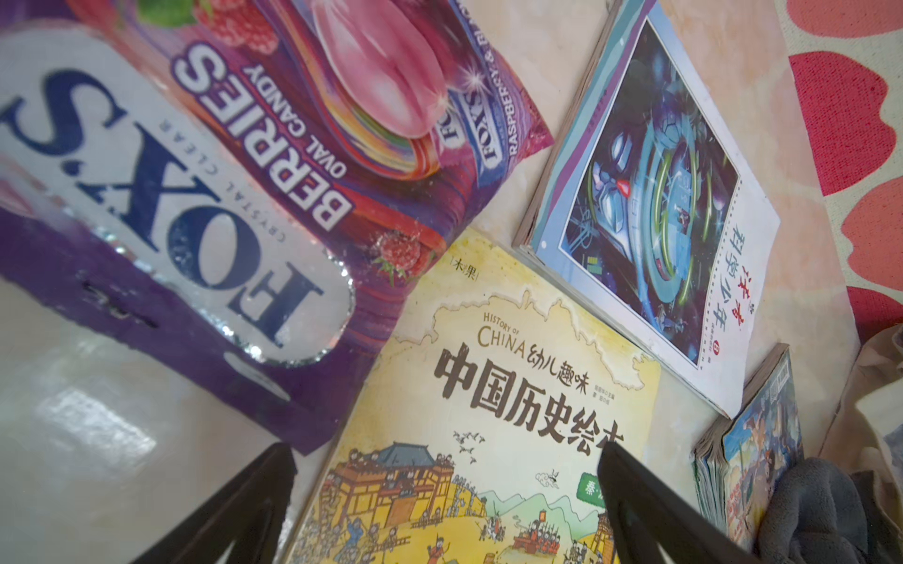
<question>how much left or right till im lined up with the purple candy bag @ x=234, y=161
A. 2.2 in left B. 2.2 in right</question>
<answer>A</answer>
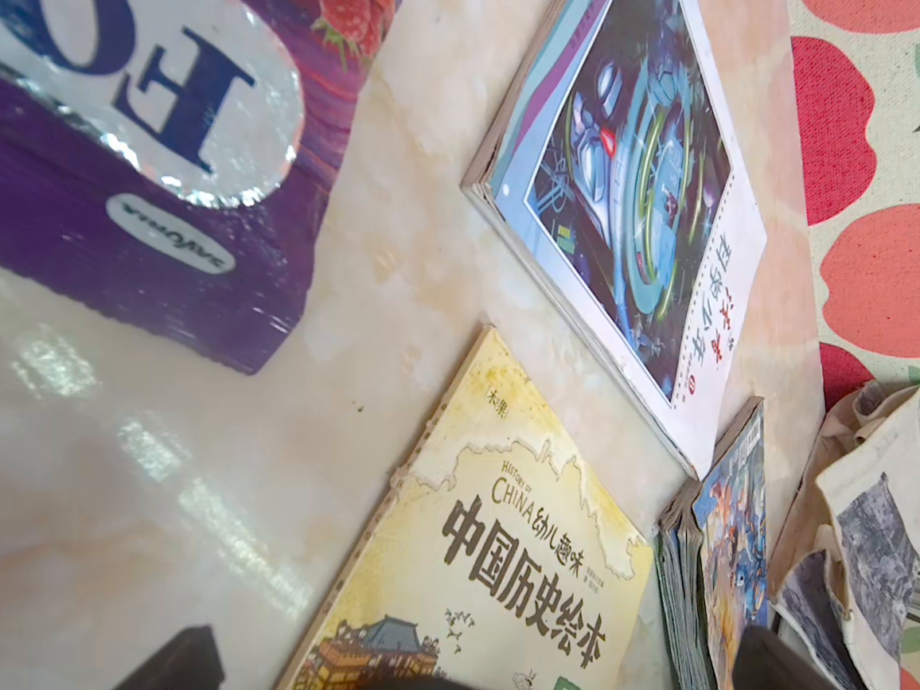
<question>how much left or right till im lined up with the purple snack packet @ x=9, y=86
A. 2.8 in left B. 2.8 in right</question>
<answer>A</answer>
